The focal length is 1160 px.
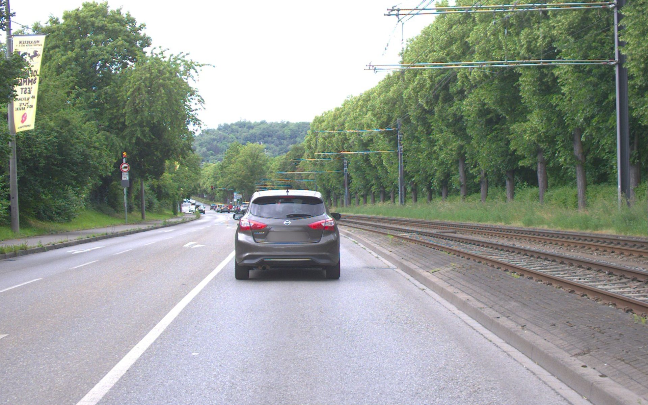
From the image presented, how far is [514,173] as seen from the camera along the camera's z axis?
69.1 metres

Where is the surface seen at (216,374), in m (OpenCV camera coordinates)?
(-0.86, 1.43, 9.44)

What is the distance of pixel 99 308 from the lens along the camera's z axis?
1442 cm

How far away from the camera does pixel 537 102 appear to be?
58.4 meters

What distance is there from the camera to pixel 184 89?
76045mm

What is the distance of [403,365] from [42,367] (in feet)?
10.0

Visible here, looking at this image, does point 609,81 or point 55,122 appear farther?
point 55,122

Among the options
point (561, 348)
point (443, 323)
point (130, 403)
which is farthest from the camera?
point (443, 323)

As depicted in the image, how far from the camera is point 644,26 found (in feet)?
123

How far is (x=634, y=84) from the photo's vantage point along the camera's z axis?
40.7m

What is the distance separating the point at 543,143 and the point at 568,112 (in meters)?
8.33

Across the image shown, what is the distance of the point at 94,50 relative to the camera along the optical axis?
255ft

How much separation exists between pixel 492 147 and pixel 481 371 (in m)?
60.1

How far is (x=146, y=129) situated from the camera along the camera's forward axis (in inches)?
3029

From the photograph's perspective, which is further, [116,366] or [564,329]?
[564,329]

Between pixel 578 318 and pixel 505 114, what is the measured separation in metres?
57.2

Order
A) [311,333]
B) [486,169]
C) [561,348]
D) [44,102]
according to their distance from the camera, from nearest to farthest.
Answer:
[561,348] → [311,333] → [44,102] → [486,169]

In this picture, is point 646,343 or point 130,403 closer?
point 130,403

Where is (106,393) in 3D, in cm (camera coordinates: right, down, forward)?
(-157, 141, 843)

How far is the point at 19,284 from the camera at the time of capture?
19572 mm

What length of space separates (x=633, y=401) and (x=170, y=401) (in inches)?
125

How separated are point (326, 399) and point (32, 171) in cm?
4037

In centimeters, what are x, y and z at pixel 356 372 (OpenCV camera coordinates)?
(29, 142, 949)
